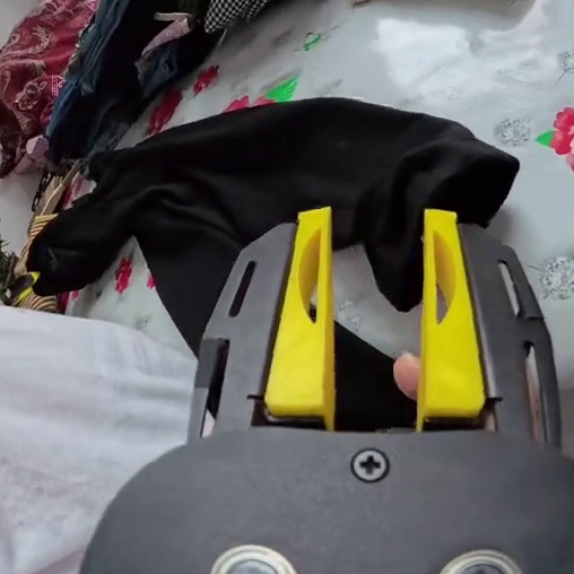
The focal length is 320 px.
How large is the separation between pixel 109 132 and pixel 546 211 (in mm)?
1113

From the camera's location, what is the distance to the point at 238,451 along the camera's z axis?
4.5 centimetres

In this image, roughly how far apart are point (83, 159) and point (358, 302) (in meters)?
1.10

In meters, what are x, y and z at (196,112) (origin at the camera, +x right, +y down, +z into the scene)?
(-0.203, -0.345, 0.584)

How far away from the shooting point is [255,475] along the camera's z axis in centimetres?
4.2

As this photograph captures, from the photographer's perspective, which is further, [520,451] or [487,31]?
[487,31]

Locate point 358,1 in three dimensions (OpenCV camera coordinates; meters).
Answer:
(0.092, -0.448, 0.359)

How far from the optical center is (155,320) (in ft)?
1.65

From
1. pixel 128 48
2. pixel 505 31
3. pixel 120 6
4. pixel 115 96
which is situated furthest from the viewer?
pixel 115 96

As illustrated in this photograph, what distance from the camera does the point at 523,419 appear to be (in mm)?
41

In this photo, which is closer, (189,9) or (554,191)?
(554,191)

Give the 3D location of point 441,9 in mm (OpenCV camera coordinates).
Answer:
(186, -357, 270)

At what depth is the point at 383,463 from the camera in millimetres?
40

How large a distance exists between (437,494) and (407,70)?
398 mm

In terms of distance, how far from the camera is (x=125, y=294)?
0.58 m

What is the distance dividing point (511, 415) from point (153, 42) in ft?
2.78

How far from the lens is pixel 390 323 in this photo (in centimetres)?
26.7

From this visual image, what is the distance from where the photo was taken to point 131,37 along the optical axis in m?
0.55

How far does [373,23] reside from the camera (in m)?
0.34

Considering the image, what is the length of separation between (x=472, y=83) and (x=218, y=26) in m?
0.53

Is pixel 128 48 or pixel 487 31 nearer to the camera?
pixel 487 31

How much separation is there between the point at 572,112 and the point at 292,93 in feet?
1.21

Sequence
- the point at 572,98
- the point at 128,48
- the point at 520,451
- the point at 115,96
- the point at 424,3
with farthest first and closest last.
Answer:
the point at 115,96 > the point at 128,48 > the point at 424,3 > the point at 572,98 > the point at 520,451
